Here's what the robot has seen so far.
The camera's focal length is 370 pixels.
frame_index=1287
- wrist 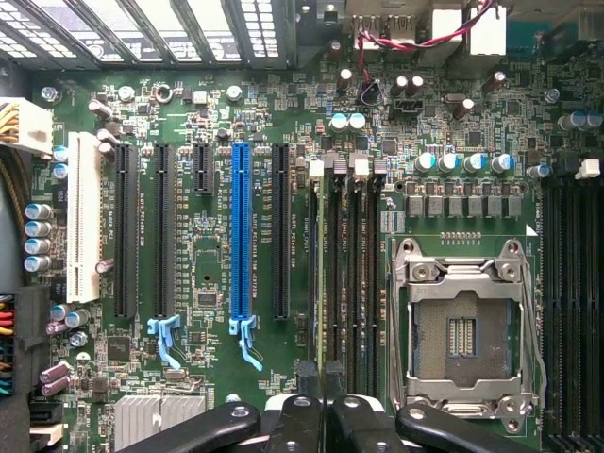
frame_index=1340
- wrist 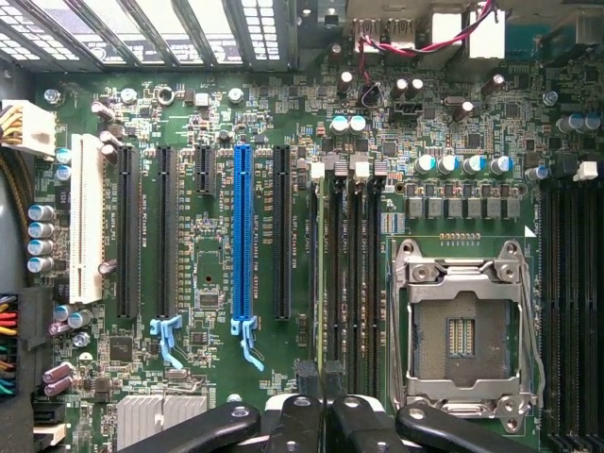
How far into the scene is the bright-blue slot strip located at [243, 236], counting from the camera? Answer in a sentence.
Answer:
It's about 7.7 inches away.
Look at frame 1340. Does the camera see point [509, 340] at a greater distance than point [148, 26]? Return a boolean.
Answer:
true
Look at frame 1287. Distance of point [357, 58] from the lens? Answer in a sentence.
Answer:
I'd say 7.6 inches.
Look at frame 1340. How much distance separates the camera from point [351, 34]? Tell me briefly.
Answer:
Estimated at 7.7 inches.
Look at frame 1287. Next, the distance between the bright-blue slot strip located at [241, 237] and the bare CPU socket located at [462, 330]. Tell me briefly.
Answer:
Around 5.0 inches.
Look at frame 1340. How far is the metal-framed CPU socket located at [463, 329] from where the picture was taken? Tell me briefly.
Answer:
Close to 7.9 inches.
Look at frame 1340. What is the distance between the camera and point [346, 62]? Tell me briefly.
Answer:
Around 8.0 inches.
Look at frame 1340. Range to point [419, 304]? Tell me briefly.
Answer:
Roughly 7.8 inches from the viewpoint.
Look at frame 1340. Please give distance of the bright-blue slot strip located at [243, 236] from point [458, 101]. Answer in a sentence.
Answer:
I get 5.4 inches.
